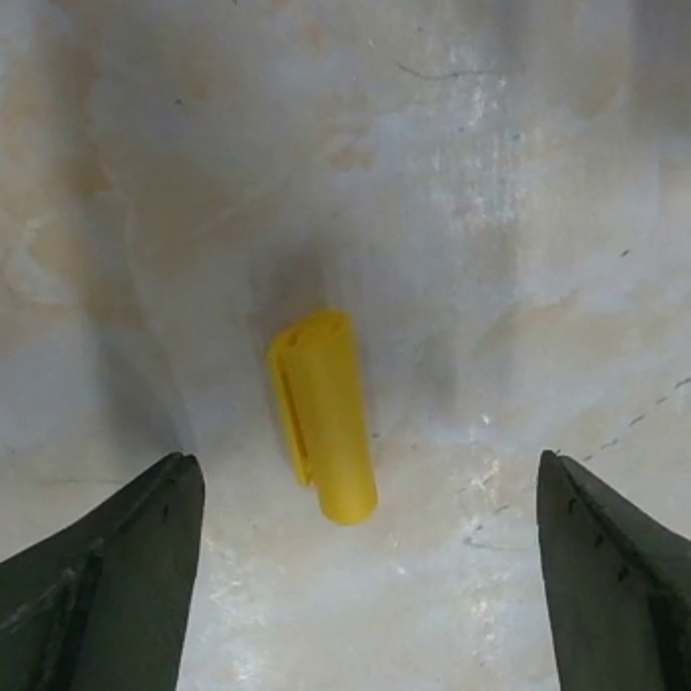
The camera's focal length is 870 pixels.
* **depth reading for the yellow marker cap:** 14 cm
